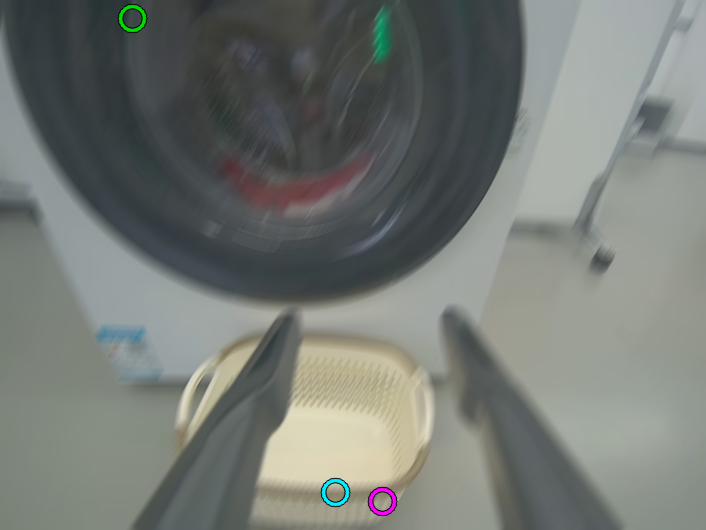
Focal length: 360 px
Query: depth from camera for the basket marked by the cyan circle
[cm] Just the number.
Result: 34.6
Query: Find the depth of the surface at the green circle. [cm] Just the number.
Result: 35.9
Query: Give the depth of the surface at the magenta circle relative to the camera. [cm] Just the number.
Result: 37.2
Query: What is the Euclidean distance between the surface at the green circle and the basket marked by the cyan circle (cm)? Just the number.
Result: 50.9
